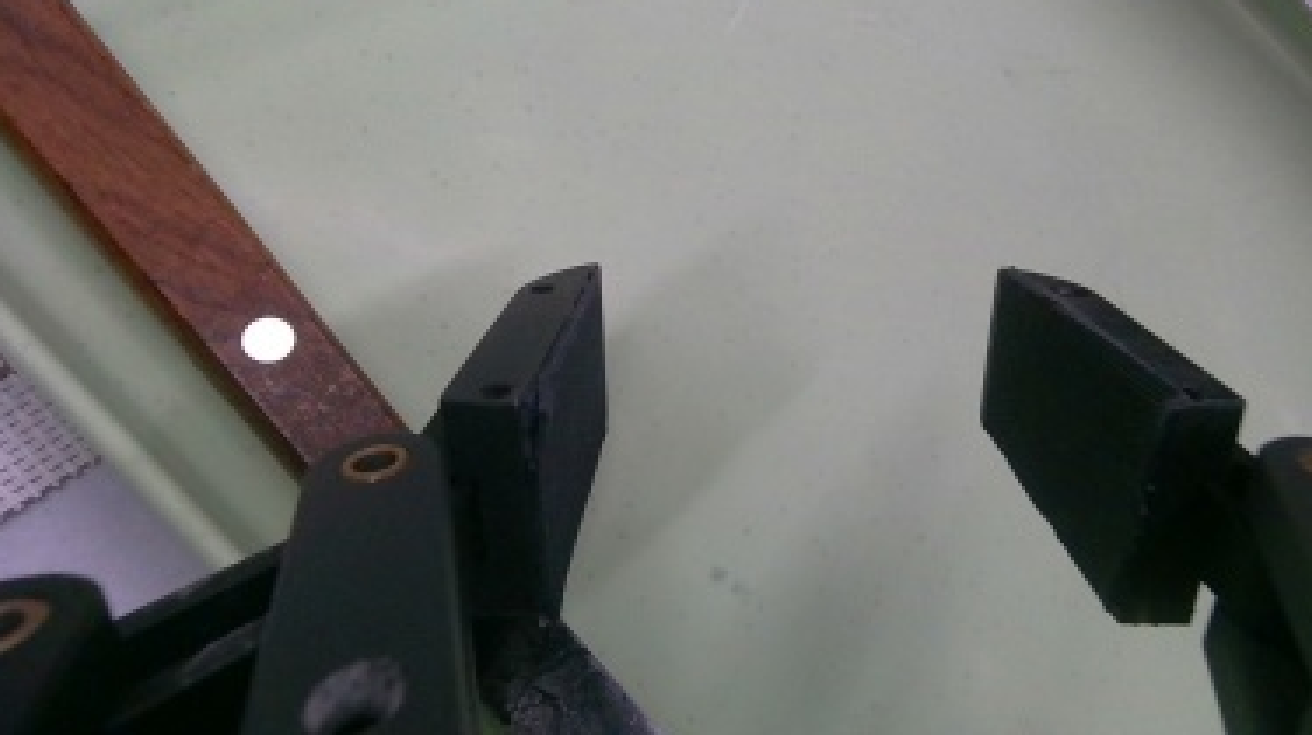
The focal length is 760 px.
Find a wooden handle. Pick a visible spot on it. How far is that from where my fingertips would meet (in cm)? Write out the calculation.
Where the fingertips would meet: pixel (788, 329), depth ≈ 11.2 cm
Wooden handle: pixel (64, 103), depth ≈ 9.4 cm
Ahead = object depth − fingertip depth = 9.4 − 11.2 = -1.8 cm
Right of the fingertips ≈ -9.1 cm
Down from the fingertips ≈ -2.8 cm
Total distance = √(ahead² + right² + down²) = √((-1.8)² + (-9.1)² + (-2.8)²) = 9.7 cm
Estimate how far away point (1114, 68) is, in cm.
23.7
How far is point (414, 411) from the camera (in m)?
0.108
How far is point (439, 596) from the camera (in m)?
0.050
